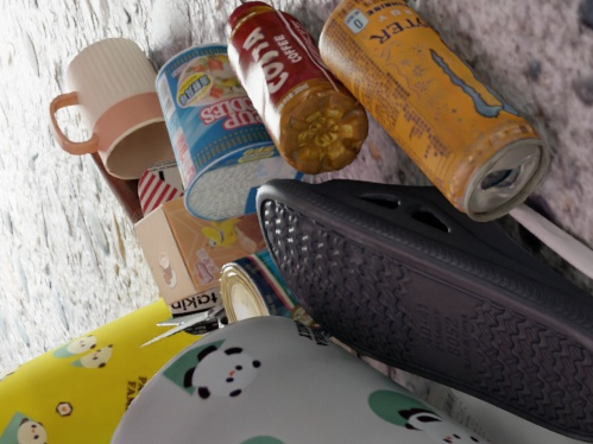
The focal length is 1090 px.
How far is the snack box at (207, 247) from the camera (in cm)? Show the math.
Endpoints: (150, 273), (259, 224)
Physical size ≈ 10.0 cm
Size in the image = √((259 - 150)² + (273 - 224)²) = 120 px
Depth = focal length × physical size / size in the image = 1090 × 10.0 / 120 = 90.8 cm
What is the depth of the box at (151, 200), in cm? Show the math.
Endpoints: (154, 166), (195, 332)
Physical size ≈ 15.8 cm
Size in the image = √((195 - 154)² + (332 - 166)²) = 171 px
Depth = focal length × physical size / size in the image = 1090 × 15.8 / 171 = 100.7 cm
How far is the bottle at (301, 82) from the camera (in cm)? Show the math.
Endpoints: (233, 10), (348, 165)
Physical size ≈ 12.6 cm
Size in the image = √((348 - 233)² + (165 - 10)²) = 193 px
Depth = focal length × physical size / size in the image = 1090 × 12.6 / 193 = 71.2 cm
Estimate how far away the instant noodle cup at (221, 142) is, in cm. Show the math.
Endpoints: (165, 62), (254, 212)
Physical size ≈ 13.3 cm
Size in the image = √((254 - 165)² + (212 - 62)²) = 174 px
Depth = focal length × physical size / size in the image = 1090 × 13.3 / 174 = 83.3 cm
